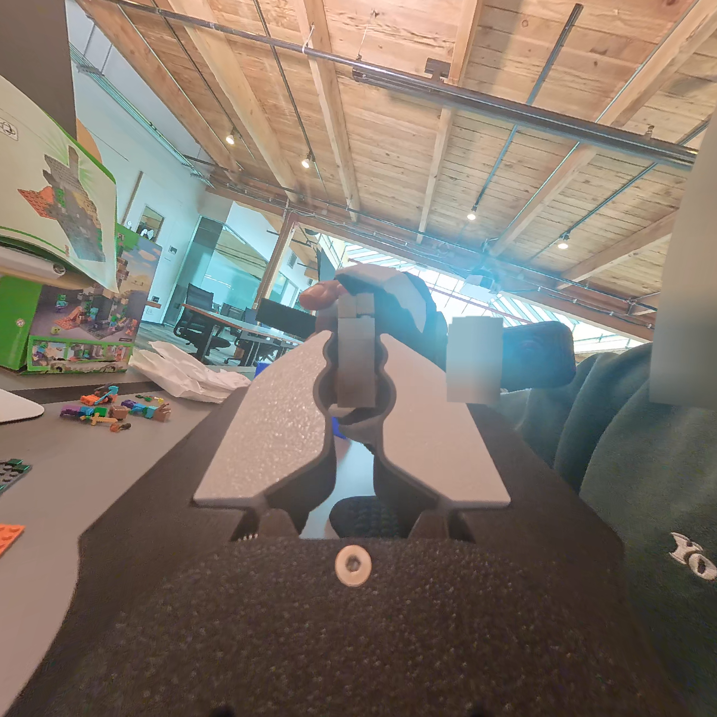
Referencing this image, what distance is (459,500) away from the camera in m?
0.06

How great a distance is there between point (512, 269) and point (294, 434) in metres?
5.71

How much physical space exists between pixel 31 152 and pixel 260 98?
4586 mm

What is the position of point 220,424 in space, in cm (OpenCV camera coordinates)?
(-3.7, 1.7, 8.0)

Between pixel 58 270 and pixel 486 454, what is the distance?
49.4 centimetres

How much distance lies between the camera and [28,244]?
318mm

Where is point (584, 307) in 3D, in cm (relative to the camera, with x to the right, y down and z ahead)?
(368.5, -82.3, 489.4)

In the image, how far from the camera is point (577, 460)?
13.22 inches

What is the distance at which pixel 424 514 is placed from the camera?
0.06 metres

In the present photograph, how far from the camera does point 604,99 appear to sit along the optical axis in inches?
89.89

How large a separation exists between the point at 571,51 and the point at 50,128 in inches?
123.56

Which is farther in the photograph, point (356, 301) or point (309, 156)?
point (309, 156)

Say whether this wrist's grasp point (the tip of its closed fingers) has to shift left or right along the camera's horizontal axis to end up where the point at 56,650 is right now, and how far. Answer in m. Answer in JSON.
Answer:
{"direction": "left", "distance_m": 0.042}

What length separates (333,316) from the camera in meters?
0.17

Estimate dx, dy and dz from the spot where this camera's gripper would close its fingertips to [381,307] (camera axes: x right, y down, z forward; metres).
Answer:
(0.013, -0.018, 0.014)

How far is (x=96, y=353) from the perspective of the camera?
1.776 feet

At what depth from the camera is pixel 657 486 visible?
0.24 meters

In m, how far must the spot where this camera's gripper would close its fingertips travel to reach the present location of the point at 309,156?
5.07

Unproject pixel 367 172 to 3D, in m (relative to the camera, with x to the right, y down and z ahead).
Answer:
(0.126, -2.676, 4.324)

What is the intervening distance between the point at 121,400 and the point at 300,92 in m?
4.23

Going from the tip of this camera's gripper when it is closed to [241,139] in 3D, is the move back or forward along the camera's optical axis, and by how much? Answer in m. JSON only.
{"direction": "forward", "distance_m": 4.518}

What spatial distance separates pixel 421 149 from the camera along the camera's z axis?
3.50m

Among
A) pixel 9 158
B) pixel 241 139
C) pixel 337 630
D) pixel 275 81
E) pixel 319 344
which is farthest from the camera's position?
pixel 241 139

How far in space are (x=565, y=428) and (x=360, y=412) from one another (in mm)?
340

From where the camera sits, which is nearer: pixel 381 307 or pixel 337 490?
pixel 381 307

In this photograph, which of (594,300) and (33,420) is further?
(594,300)

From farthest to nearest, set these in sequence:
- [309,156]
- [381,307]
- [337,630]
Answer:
[309,156] → [381,307] → [337,630]
